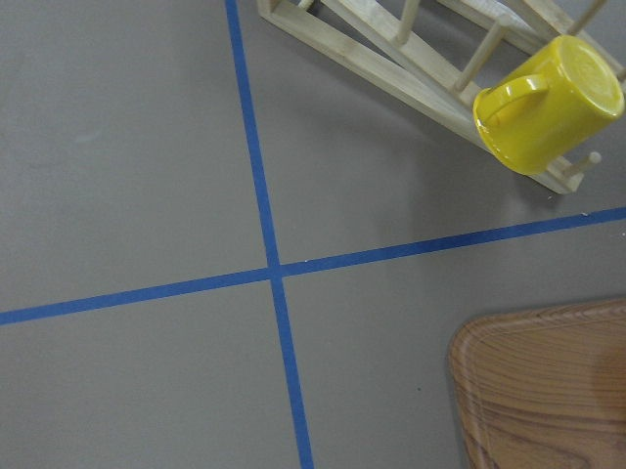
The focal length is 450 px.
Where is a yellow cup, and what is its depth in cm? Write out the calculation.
Position in the image: (548, 104)
Edge pixels: (519, 67), (576, 146)
Size in pixels = √((576 - 519)² + (146 - 67)²) = 97 px
Real size ≈ 6.8 cm
Depth = focal length · real size / size in pixels = 450 · 6.8 / 97 = 31.5 cm
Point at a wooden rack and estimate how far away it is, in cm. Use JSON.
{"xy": [391, 68], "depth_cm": 39.2}
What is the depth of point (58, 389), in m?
0.37
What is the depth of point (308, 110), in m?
0.40
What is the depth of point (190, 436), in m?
0.36
